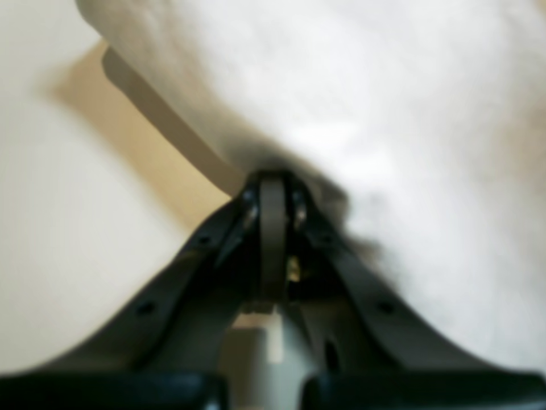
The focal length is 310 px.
please estimate depth for the T-shirt near (440, 142)
0.142 meters
please estimate depth for the spot at (197, 326)
0.074 meters
please estimate depth for the spot at (207, 238)
0.088 meters
